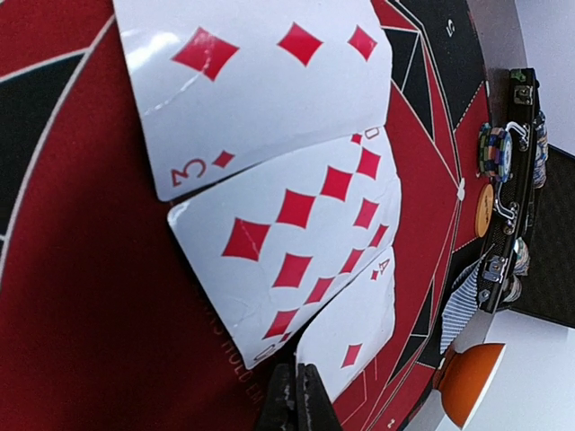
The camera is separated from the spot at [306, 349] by 0.100 metres.
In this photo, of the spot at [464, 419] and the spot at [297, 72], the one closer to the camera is the spot at [297, 72].
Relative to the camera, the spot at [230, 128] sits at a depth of 0.066 metres.
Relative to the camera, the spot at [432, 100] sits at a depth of 0.140 metres.
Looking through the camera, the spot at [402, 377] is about 0.190 metres away.
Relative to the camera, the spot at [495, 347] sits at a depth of 0.271 metres.
